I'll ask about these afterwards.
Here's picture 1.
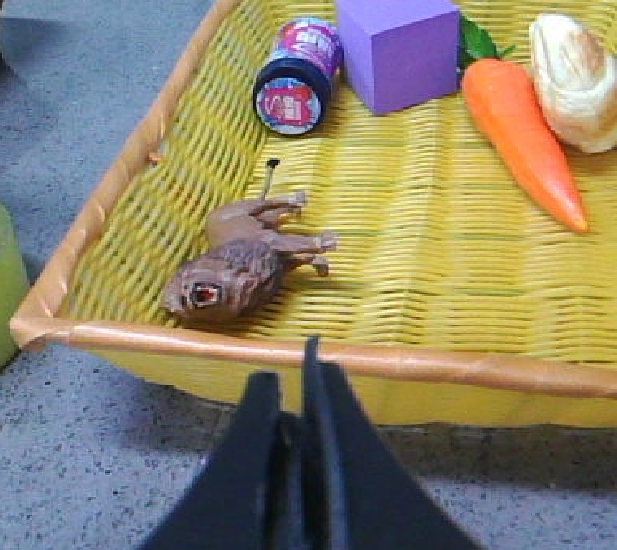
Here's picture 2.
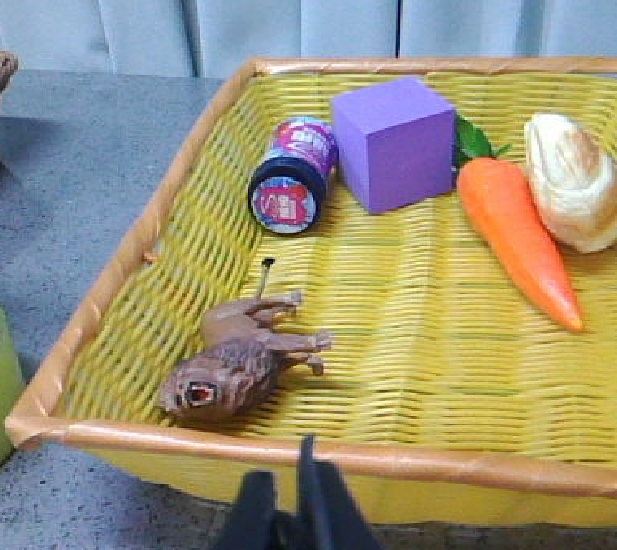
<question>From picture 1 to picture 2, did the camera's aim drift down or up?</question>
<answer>Up.</answer>
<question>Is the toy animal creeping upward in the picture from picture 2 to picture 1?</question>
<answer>Yes.</answer>
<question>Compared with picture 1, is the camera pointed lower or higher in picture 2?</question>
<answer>Higher.</answer>
